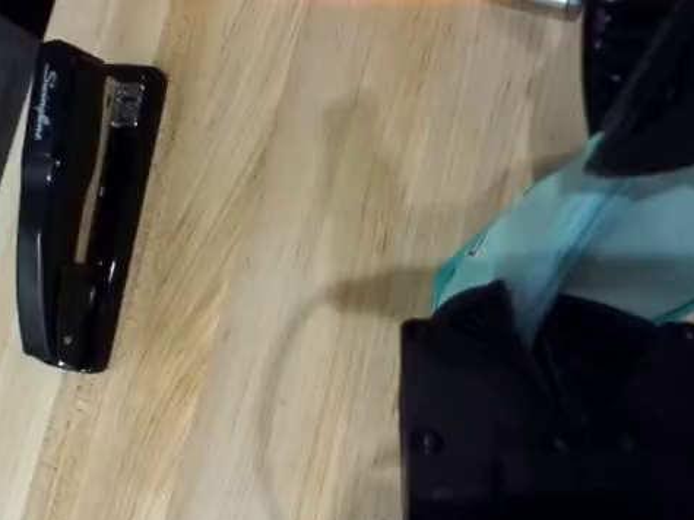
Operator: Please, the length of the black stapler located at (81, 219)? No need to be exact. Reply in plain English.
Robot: It comes to about 0.17 m.
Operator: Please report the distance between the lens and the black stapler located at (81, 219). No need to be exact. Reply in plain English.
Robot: The black stapler located at (81, 219) sits about 0.29 m away.
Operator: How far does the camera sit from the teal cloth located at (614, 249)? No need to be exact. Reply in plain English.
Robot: Looks like 0.18 m.
